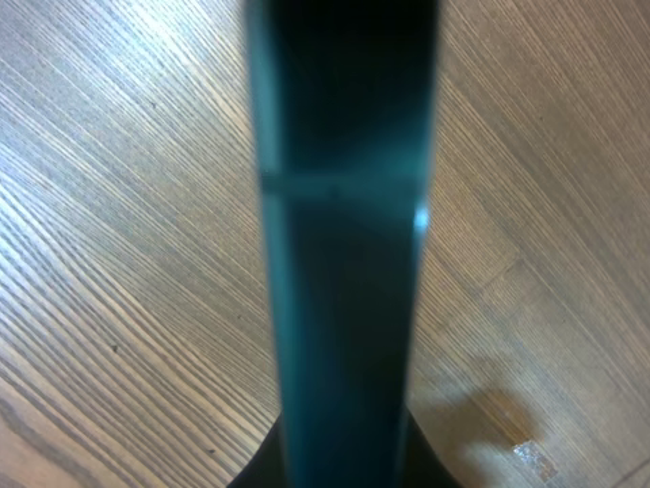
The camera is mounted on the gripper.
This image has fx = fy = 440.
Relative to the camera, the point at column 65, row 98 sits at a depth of 0.270 m.
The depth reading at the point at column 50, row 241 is 0.285 m.
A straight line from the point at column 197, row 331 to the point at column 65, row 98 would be 0.167 m long.
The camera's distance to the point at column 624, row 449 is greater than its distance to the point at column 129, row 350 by 0.083 m.
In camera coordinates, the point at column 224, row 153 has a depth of 0.289 m.
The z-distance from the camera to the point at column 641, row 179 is 0.338 m.
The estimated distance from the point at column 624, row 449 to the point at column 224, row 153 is 0.436 m.
